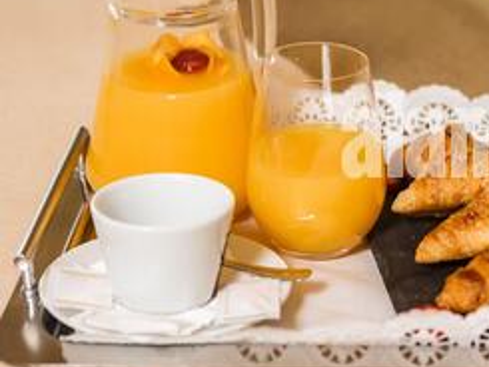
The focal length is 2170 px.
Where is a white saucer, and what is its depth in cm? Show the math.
Location: (94, 258)
Endpoints: (40, 296), (288, 282)
Size in pixels = √((288 - 40)² + (296 - 282)²) = 248 px
Actual size ≈ 14.0 cm
Distance = focal length · actual size / size in pixels = 2170 · 14.0 / 248 = 122.5 cm
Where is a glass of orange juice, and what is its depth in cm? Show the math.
Location: (316, 150)
Endpoints: (316, 42), (316, 256)
Size in pixels = 256 - 42 = 214 px
Actual size ≈ 12.4 cm
Distance = focal length · actual size / size in pixels = 2170 · 12.4 / 214 = 125.7 cm
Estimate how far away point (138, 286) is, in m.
1.165
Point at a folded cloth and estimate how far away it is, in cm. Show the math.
Location: (192, 322)
Endpoints: (52, 302), (280, 308)
Size in pixels = √((280 - 52)² + (308 - 302)²) = 228 px
Actual size ≈ 12.4 cm
Distance = focal length · actual size / size in pixels = 2170 · 12.4 / 228 = 118.0 cm
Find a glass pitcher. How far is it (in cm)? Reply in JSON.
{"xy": [178, 50], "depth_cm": 128.2}
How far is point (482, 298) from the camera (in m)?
1.186
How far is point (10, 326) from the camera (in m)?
1.189
